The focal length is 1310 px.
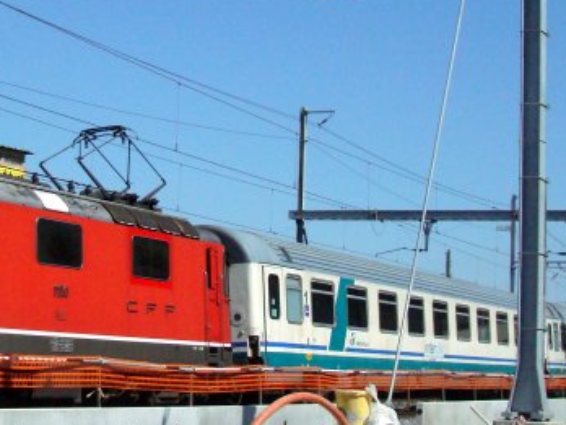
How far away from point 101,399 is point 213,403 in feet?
13.2

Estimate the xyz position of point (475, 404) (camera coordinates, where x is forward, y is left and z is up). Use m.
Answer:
(20.60, -2.92, -2.92)

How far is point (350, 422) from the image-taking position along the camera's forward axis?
12.8 metres

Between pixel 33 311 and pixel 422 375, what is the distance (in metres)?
11.8

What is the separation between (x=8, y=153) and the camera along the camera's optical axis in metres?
50.3

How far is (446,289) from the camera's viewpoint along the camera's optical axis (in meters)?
32.7

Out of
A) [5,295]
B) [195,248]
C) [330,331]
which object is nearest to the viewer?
[5,295]

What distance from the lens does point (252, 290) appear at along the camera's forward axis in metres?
24.4

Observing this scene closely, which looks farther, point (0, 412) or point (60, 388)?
point (60, 388)

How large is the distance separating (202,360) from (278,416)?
345 cm

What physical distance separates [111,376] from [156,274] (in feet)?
10.3

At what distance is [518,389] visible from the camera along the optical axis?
16.1 m

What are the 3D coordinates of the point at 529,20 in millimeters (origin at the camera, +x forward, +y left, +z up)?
(16094, -2963, 2323)

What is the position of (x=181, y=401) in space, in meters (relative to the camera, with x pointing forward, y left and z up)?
(21.63, 1.67, -3.09)

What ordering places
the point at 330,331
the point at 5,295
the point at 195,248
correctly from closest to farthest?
1. the point at 5,295
2. the point at 195,248
3. the point at 330,331

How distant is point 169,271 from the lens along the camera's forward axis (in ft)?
72.1

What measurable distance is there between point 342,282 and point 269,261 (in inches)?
126

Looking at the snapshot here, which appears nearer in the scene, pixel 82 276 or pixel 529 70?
pixel 529 70

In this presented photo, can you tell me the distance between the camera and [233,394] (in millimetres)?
22780

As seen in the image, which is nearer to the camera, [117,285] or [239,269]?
[117,285]

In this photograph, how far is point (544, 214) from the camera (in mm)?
15881

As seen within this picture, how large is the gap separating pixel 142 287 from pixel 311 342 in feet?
20.2

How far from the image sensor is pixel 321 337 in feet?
88.0
